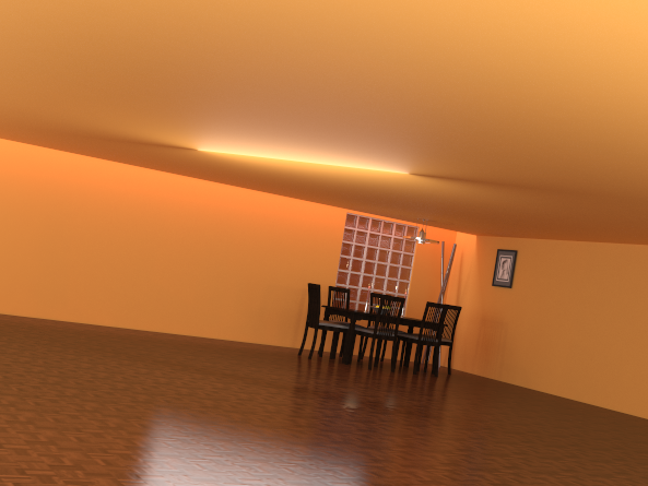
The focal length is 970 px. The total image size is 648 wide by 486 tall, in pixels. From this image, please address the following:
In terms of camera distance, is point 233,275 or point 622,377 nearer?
point 622,377

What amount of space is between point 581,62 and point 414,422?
362cm

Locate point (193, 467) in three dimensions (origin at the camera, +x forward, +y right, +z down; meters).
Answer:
(3.94, -0.53, 0.92)

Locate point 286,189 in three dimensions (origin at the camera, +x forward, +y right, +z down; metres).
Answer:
(10.00, -0.38, -0.55)

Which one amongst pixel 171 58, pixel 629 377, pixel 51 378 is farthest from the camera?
pixel 629 377

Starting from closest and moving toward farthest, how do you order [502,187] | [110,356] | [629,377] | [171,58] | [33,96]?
1. [171,58]
2. [33,96]
3. [502,187]
4. [110,356]
5. [629,377]

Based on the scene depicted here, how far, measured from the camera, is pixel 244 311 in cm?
1121

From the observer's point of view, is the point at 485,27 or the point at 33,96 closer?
the point at 485,27

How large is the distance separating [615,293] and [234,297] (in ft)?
13.8

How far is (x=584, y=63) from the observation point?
10.9 ft

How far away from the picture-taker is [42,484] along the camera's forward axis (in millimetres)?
3307

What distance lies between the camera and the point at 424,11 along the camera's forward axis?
3.04 meters

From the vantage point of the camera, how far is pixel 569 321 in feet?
34.5

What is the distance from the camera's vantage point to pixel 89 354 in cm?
749

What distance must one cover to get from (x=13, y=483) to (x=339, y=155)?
12.8 ft

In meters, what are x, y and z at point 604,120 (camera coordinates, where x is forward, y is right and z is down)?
(4.19, 1.21, -0.53)

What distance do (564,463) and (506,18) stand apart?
342cm

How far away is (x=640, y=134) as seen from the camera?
4.36m

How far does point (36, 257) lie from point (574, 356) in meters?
5.78

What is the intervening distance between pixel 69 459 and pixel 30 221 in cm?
667

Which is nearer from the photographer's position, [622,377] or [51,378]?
[51,378]

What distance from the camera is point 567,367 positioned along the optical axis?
34.2 feet

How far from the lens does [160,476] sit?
3.69 meters
